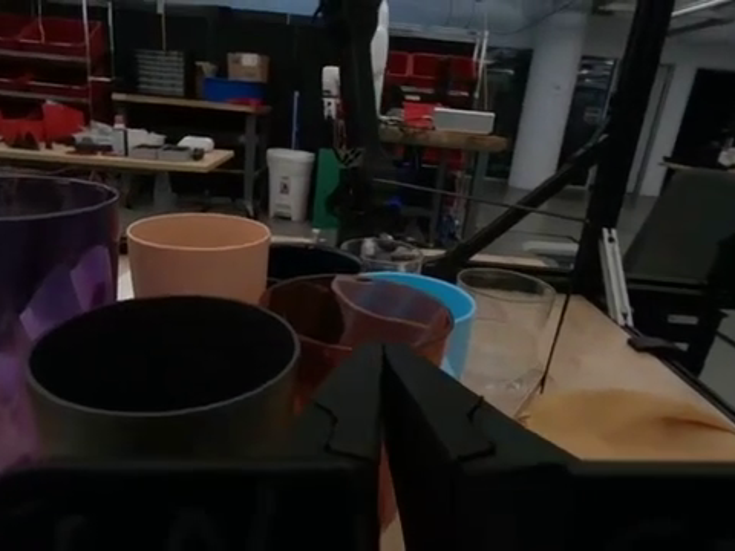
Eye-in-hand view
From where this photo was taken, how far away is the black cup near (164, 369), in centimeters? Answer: Maybe 18.1 cm.
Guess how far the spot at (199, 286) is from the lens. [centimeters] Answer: I'd say 24.6 cm.
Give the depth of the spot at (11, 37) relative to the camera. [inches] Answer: Roughly 177.1 in from the viewpoint.
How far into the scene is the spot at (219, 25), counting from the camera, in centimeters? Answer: It's roughly 498.9 cm from the lens.
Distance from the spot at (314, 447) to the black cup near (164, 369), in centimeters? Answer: They're about 14.0 cm apart.
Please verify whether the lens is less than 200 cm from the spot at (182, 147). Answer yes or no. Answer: no
